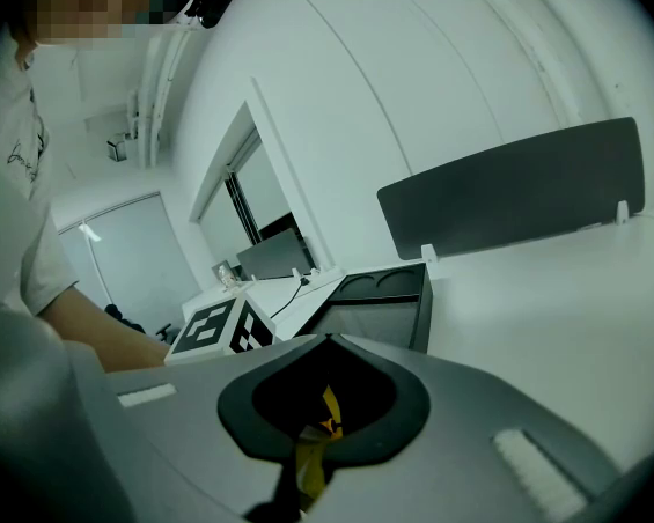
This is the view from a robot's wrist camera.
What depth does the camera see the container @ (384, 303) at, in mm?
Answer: 306 mm
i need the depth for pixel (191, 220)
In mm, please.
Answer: 2143 mm
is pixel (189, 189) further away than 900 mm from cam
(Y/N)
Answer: Y
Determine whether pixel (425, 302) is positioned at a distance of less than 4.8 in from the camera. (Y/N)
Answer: N
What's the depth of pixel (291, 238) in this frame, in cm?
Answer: 81.4 cm
